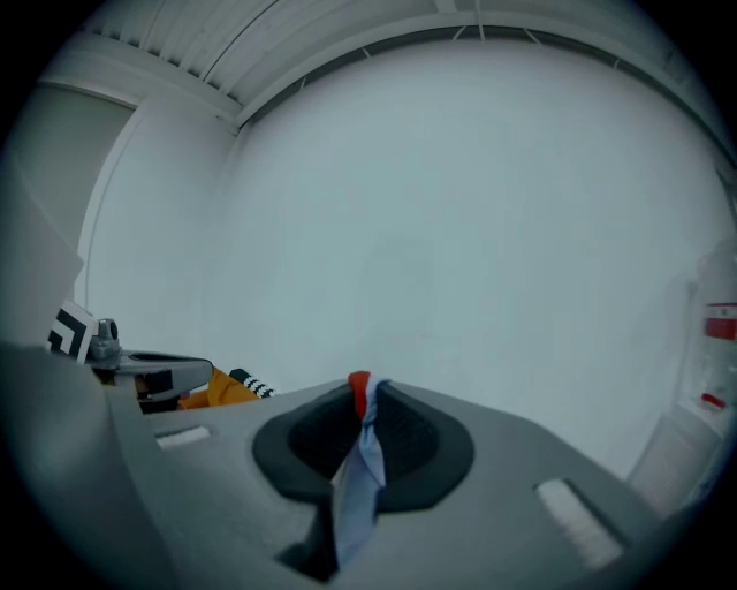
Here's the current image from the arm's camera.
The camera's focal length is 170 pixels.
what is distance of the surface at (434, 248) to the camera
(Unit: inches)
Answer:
17.6 inches
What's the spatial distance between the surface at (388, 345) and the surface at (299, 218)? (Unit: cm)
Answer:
59.9 centimetres
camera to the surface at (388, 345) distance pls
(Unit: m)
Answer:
0.491 metres
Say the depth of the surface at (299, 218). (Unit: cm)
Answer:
65.8 centimetres
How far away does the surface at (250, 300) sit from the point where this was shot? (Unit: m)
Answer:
0.762 metres
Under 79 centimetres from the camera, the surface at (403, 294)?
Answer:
yes
